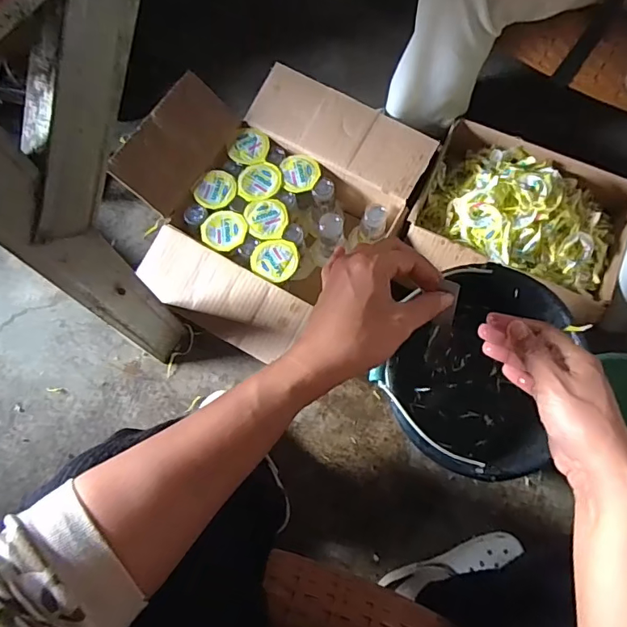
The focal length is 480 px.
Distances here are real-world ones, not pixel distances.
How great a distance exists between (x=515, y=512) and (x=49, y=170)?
79.9 cm

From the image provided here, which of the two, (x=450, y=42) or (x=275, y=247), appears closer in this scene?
(x=450, y=42)

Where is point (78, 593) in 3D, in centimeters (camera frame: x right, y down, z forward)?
(-12.4, 14.8, 25.6)

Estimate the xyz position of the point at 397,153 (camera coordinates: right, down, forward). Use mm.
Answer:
(143, -271, 817)

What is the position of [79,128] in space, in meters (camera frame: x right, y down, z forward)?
(-0.208, -0.165, 0.430)

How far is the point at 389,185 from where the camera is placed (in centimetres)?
81.0

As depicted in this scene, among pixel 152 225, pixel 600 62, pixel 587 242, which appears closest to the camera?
pixel 600 62

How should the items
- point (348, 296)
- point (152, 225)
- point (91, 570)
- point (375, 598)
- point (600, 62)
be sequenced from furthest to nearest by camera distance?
point (152, 225), point (600, 62), point (375, 598), point (348, 296), point (91, 570)

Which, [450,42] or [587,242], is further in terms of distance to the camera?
[587,242]

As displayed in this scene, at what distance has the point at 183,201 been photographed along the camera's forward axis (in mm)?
819

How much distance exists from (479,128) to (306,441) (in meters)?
0.631

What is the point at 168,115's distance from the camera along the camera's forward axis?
2.610 feet

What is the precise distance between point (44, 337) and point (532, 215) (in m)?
0.867

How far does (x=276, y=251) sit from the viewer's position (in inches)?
30.90

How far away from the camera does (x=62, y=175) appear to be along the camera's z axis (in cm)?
43.6

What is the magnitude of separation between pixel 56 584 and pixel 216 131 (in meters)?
0.739

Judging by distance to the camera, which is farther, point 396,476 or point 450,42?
point 396,476

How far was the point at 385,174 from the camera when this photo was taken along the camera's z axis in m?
0.814

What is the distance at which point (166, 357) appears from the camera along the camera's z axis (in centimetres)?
85.7

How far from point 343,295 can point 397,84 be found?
60.6 centimetres

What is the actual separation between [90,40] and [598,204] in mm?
838

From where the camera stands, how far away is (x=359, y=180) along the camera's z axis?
818mm

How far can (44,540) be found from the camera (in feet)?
0.860
